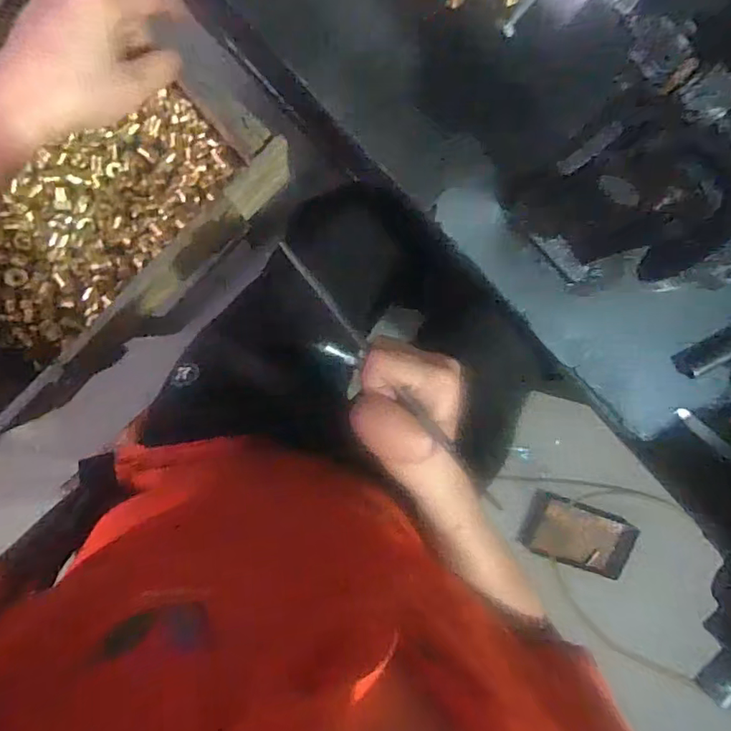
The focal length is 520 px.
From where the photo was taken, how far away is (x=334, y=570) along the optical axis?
0.317m

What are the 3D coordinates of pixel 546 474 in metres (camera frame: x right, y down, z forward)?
(0.386, 0.233, 1.108)

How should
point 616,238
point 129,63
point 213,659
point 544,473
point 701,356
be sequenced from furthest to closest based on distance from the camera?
point 544,473
point 701,356
point 616,238
point 129,63
point 213,659

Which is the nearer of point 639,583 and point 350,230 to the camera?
point 350,230

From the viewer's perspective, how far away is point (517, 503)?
110.4cm

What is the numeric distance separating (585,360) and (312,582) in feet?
0.984

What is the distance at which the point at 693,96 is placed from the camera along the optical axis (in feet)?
0.837

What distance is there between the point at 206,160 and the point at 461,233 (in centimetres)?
28.1

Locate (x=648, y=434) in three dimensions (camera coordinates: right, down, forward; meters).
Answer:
(0.254, 0.062, 0.467)

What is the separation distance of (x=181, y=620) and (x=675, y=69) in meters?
0.349

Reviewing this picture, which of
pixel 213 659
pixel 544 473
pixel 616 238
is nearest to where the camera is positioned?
pixel 213 659

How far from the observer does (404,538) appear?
0.360 metres

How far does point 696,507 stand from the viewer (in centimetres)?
48.8

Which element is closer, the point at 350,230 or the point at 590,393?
the point at 590,393

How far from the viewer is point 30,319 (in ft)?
1.667

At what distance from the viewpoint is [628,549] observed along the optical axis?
111.5 centimetres

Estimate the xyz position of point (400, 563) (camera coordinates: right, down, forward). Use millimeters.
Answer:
(22, 128, 335)

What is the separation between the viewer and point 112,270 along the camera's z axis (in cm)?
52.0

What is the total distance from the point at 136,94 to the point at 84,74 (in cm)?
2.9

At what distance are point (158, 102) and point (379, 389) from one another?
0.428 meters

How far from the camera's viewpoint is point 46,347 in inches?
20.50

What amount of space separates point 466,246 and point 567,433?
2.648ft
